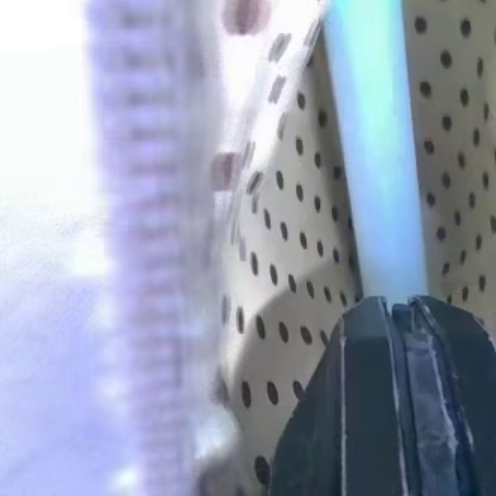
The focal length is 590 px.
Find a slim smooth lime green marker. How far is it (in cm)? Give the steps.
Position in the image: (378, 127)
Edge pixels: (336, 105), (409, 100)
Apparent size = √((409 - 336)² + (105 - 100)²) = 73 px
True size ≈ 1.2 cm
Depth = focal length · true size / apparent size = 590 · 1.2 / 73 = 9.7 cm
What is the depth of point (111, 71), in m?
0.05
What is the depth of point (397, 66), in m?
0.09
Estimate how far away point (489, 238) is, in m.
0.11
